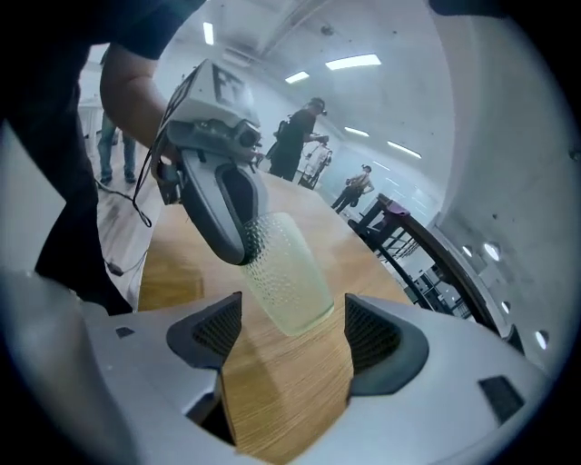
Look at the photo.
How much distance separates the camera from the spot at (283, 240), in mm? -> 120
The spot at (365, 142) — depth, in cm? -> 468.9
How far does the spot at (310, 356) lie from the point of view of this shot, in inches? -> 6.0
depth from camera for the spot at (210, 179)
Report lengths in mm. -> 112
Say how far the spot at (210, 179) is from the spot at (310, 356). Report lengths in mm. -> 252
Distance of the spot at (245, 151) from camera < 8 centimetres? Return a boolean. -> False
